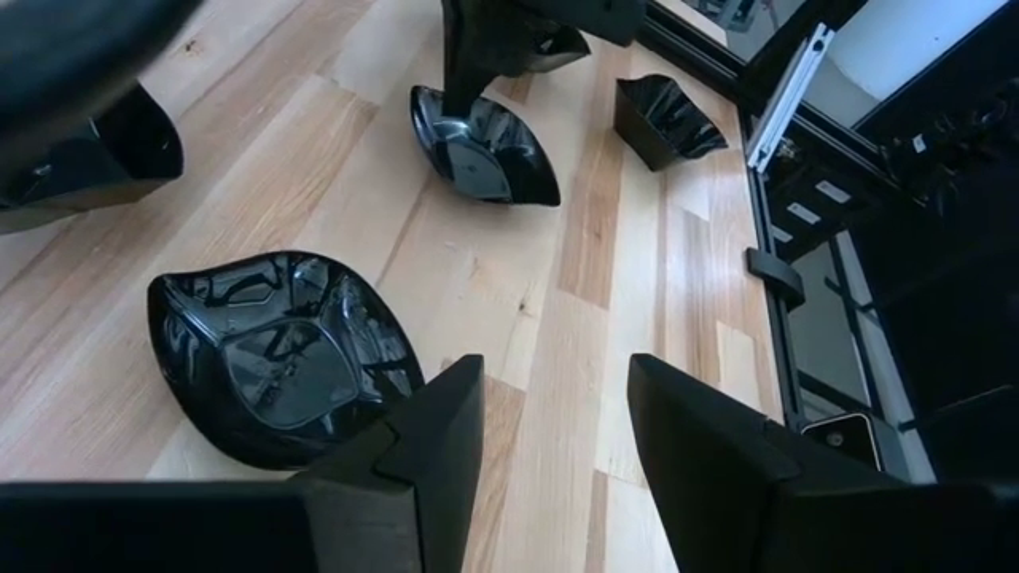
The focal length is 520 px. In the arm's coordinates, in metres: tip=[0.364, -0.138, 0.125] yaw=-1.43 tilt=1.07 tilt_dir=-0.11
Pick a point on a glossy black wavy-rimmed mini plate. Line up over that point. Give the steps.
Glossy black wavy-rimmed mini plate: pixel (281, 344)
Where the gripper would land: (400, 527)
Error right in the image ≈ -0.062 m
Error up in the image ≈ 0.053 m
Image right, in the arm's axes = (cos(yaw), sin(yaw)) = (cos(-1.43), sin(-1.43)) = (0.140, -0.990)
Image up, in the arm's axes = (-sin(yaw), cos(yaw)) = (0.990, 0.140)
Move = error right × image right + error up × image up = -0.062 × (0.140, -0.990) + 0.053 × (0.990, 0.140) = (0.044, 0.069) m
Goal = tip + move = (0.364, -0.138) + (0.044, 0.069) = (0.408, -0.069) m
Length of the move = √(0.044² + 0.069²) = 0.082 m
Lined up before moving (within 0.02 m)? 0.082 ≥ 0.02, so no
